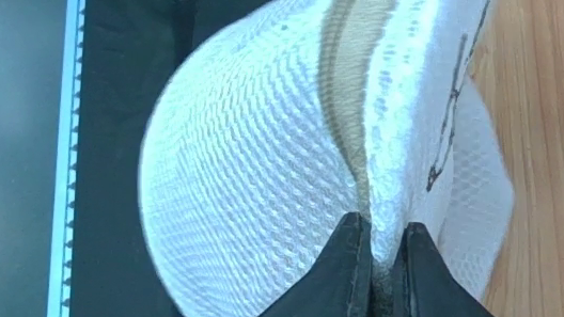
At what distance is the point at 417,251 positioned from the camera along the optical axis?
0.382 ft

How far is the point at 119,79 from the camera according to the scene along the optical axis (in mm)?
418

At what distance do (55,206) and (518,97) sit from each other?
264 millimetres

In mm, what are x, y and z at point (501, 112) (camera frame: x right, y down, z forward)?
(122, -25, 368)

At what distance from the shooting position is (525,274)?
34.1 cm

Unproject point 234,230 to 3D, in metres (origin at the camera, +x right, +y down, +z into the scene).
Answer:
(-0.010, 0.017, 0.165)

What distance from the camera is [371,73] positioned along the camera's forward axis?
11.7 cm

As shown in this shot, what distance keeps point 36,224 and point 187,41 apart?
0.133 metres

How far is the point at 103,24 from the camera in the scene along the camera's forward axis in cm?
43.1

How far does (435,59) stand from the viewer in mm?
118

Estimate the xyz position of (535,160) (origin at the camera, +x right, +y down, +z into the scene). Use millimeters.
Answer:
(137, 1, 357)

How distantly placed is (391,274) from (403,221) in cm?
1.2

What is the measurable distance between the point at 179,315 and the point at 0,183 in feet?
0.436

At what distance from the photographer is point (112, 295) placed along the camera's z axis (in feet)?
1.251

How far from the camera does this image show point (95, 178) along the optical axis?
402mm

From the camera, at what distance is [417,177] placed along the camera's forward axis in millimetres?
122
